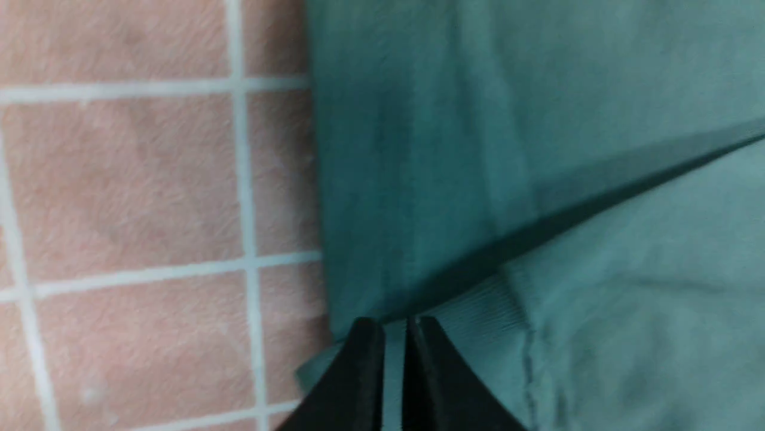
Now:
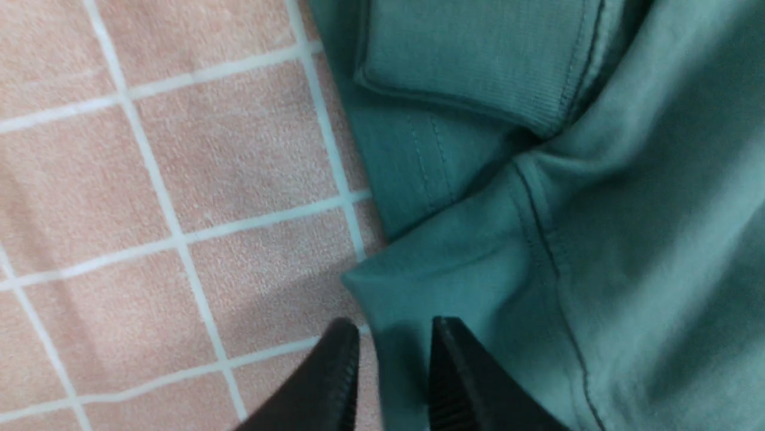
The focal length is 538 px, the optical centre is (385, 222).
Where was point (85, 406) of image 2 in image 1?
out of view
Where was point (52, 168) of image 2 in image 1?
out of view
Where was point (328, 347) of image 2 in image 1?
on the gripper
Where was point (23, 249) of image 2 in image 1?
out of view
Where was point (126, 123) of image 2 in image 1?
out of view
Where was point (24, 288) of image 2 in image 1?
out of view
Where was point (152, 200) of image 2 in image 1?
out of view
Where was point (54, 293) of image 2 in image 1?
out of view
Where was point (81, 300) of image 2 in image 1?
out of view
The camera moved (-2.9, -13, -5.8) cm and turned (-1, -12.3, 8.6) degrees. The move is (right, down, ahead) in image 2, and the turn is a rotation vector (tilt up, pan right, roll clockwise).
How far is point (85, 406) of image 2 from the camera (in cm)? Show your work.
Same point in image 1: out of view, so can't triangulate
Depth by eye ~ 16.1 cm
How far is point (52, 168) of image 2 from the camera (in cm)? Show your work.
Same point in image 1: out of view, so can't triangulate
Depth by eye ~ 14.0 cm
